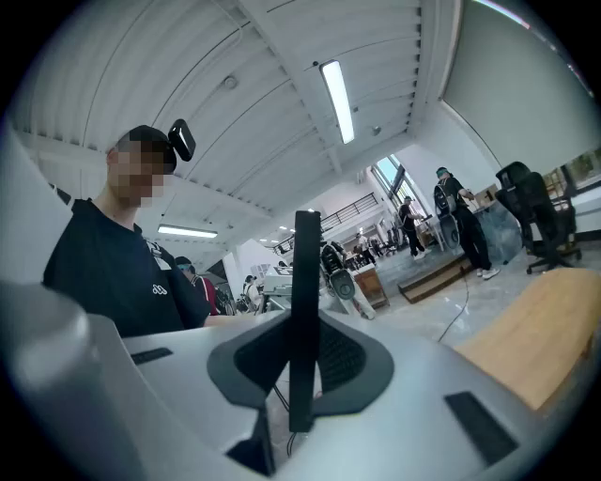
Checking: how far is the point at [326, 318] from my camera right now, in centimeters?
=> The depth of the point at [326, 318] is 9 centimeters.
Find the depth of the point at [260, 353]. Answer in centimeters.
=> The distance between the lens and the point at [260, 353] is 7 centimeters.
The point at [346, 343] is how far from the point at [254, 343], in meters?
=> The point at [346, 343] lies at a distance from the point at [254, 343] of about 0.05 meters.
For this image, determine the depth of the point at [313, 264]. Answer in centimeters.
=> The point at [313, 264] is at a depth of 10 centimeters.
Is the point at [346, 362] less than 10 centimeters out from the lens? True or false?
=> True.
